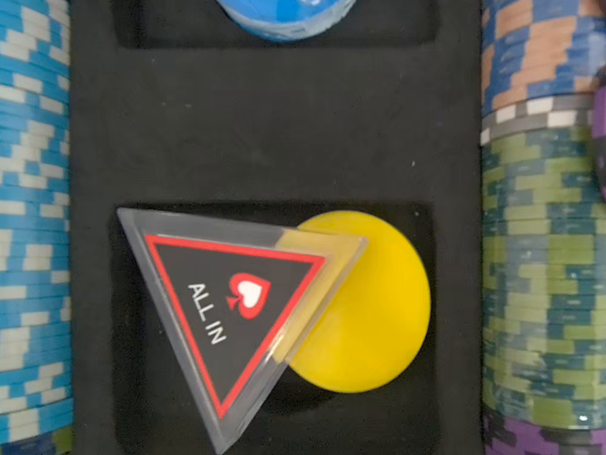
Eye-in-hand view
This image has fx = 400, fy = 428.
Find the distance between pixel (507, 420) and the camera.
4 in
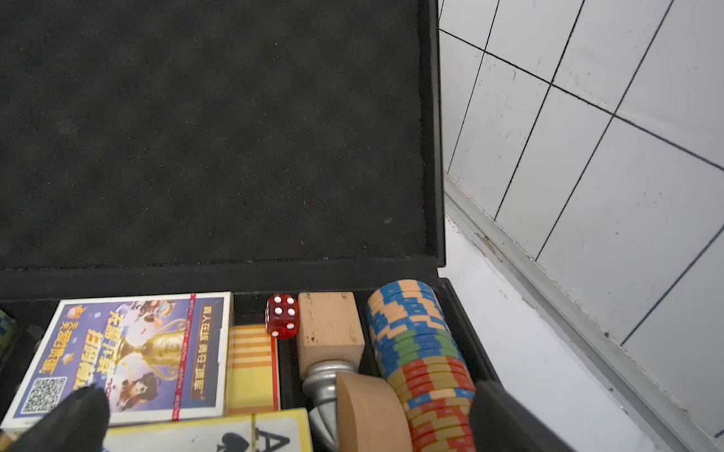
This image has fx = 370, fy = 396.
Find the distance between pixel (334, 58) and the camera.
9 in
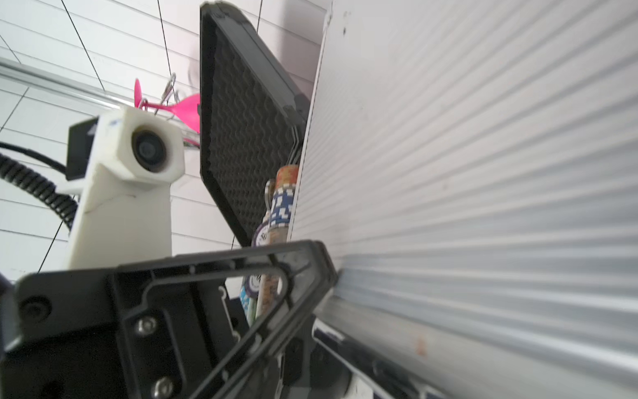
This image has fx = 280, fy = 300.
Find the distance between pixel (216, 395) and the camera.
4 in
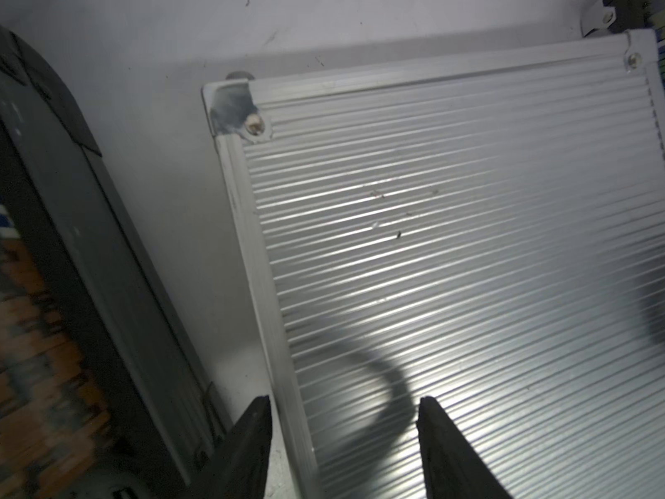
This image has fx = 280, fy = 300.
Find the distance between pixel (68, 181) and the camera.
4 in
